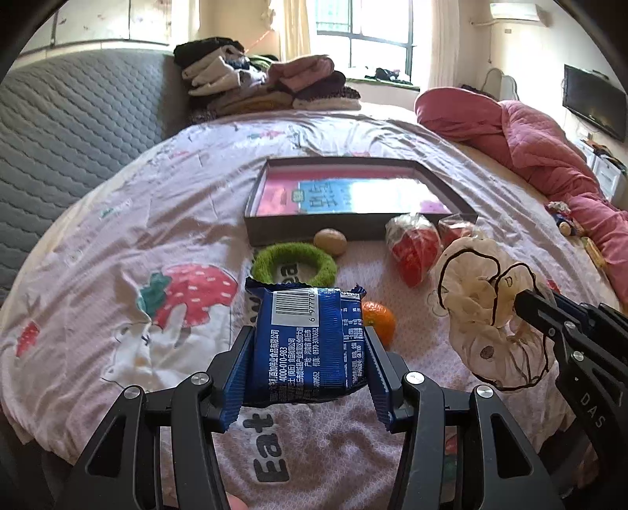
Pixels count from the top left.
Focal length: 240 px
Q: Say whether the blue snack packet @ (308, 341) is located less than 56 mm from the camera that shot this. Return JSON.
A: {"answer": false}
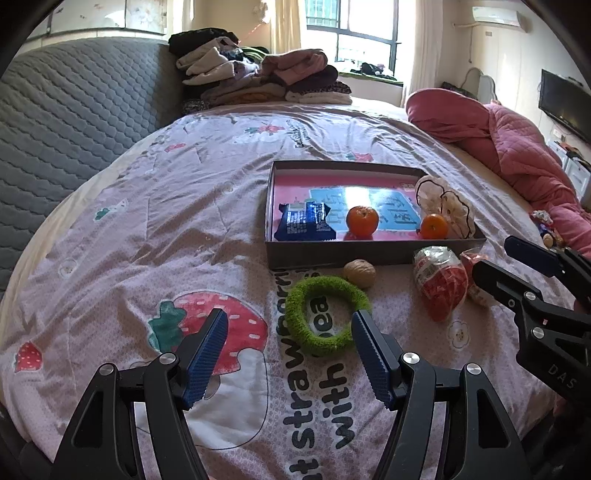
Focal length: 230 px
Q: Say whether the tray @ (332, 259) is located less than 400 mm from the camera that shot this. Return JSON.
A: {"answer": true}
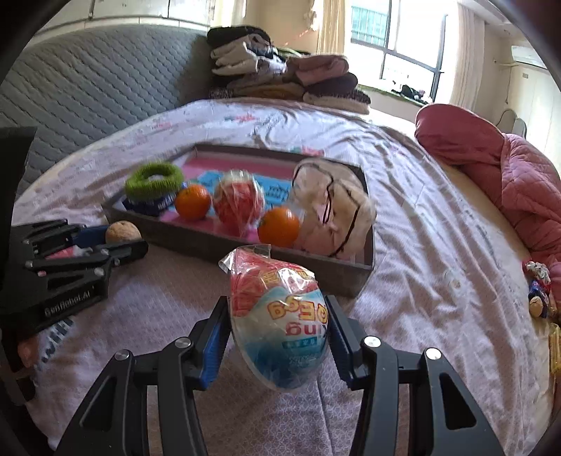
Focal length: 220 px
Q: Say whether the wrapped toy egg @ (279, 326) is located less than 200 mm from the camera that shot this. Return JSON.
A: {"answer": true}
